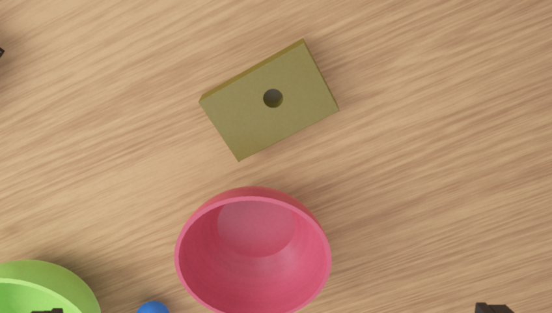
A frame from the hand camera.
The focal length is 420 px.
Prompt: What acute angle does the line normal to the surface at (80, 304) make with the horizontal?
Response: approximately 1°

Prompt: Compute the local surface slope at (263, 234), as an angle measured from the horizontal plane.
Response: approximately 0°

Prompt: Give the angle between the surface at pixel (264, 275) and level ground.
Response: approximately 55°

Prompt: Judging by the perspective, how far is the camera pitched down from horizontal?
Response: approximately 64°

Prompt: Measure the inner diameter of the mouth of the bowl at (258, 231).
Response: approximately 116 millimetres

